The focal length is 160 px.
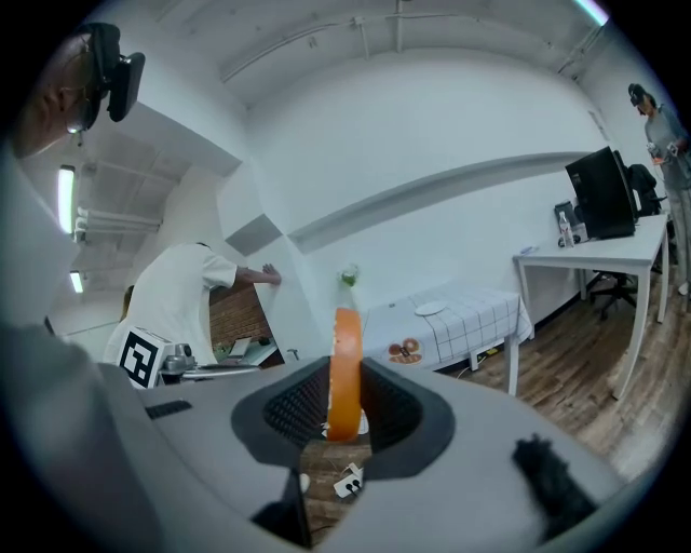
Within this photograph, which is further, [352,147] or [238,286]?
[238,286]

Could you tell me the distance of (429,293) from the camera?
991mm

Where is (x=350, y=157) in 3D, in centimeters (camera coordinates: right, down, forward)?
(1.9, -82.9, 98.3)

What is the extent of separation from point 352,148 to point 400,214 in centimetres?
58.1

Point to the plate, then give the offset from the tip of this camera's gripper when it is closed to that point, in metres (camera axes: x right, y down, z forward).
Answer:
[431, 309], offset (0.405, 0.103, 0.613)

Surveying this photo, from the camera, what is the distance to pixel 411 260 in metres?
1.097

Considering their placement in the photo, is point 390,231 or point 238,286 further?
point 238,286

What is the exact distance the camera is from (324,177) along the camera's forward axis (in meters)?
1.029

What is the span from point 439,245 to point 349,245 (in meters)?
0.650

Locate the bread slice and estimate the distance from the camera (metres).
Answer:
(346,355), 0.101 metres

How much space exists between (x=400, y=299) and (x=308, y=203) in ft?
3.053

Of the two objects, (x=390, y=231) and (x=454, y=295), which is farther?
(x=390, y=231)

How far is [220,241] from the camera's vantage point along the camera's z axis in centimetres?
135.1

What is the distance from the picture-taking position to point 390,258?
1.128 metres

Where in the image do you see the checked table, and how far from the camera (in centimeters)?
(479, 319), 50.0 centimeters

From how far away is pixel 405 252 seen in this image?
1102 mm

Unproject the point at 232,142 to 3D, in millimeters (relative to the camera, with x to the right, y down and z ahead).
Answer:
(-899, -1054, 898)

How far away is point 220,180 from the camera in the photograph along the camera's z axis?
1.024 meters

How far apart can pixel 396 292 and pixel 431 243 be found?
42.2cm

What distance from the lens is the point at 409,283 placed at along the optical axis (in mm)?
1111
